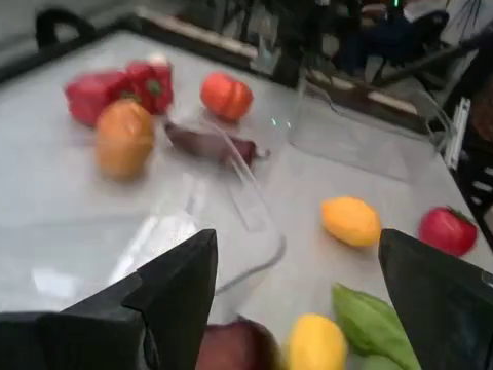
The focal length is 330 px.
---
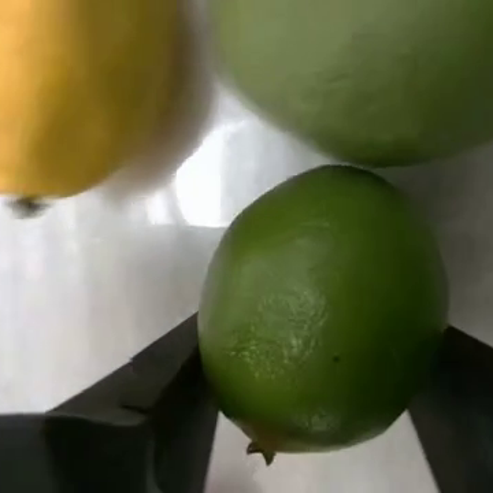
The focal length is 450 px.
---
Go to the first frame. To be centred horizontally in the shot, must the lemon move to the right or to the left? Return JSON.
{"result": "left"}
